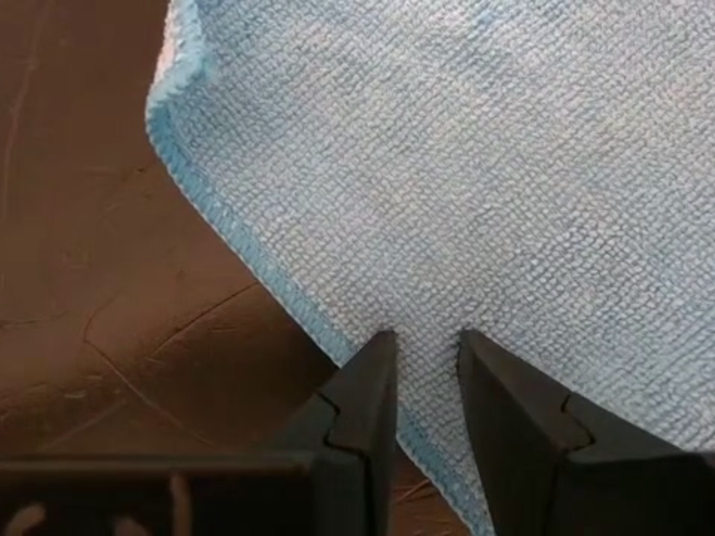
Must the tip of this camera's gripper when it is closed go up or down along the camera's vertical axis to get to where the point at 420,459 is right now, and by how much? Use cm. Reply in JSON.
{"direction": "down", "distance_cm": 2.2}

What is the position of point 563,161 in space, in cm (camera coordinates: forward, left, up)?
(10.4, -4.6, 2.4)

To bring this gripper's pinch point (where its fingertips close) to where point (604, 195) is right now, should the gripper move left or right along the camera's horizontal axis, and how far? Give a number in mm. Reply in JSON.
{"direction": "right", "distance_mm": 38}

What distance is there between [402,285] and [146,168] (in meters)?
0.06

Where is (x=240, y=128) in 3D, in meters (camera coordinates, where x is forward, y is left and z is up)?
(0.114, 0.027, 0.032)

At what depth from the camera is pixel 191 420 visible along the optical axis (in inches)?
4.27

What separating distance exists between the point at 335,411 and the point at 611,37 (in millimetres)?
100

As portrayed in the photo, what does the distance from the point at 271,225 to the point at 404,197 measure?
3.1cm

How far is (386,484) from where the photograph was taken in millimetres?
81

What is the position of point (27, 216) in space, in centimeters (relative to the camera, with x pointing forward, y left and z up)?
(11.3, 7.5, 1.2)

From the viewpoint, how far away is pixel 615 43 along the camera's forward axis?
10.4 centimetres

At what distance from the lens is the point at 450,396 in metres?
0.11

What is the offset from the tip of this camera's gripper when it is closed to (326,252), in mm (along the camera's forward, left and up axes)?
(0, 23, 24)

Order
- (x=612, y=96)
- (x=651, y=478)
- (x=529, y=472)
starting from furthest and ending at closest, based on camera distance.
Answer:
(x=612, y=96) → (x=529, y=472) → (x=651, y=478)

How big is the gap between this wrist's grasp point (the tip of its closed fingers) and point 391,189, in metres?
0.04

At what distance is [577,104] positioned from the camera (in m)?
0.10

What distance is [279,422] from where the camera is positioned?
4.25 inches

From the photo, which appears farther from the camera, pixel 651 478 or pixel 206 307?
pixel 206 307

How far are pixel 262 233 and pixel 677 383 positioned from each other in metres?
0.10

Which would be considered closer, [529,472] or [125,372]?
[529,472]

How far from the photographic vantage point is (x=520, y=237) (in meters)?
0.10

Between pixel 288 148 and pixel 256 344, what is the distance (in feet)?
0.15

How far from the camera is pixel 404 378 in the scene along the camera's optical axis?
0.11 metres

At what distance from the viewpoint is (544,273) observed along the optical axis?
0.341ft

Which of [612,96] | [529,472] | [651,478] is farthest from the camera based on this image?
[612,96]

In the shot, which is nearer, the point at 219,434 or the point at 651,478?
the point at 651,478

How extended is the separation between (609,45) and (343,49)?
0.06 m
